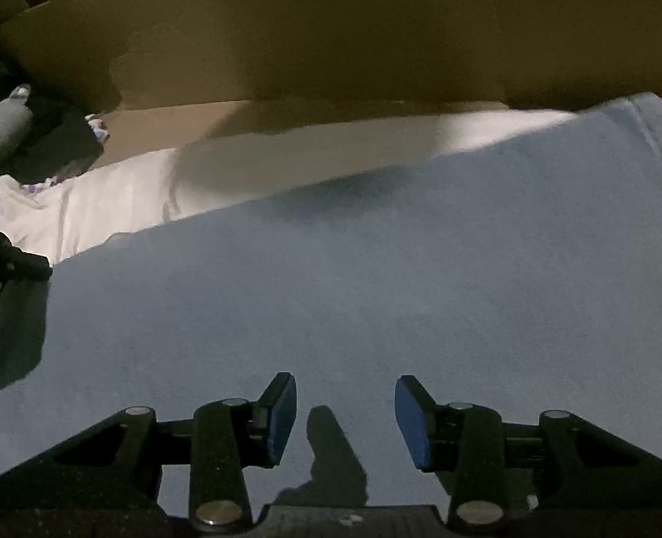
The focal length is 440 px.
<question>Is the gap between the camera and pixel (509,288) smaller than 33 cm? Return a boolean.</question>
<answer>true</answer>
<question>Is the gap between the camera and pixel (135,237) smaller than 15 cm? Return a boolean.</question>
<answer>false</answer>
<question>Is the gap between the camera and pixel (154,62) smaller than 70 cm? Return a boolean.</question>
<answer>true</answer>
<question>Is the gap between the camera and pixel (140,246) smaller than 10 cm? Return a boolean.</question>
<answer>false</answer>
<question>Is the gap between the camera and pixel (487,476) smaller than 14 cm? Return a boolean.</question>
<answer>true</answer>
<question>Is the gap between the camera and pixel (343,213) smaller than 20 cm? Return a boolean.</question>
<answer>false</answer>
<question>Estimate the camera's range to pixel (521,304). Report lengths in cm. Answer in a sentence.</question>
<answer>It's about 18.3 cm away.</answer>
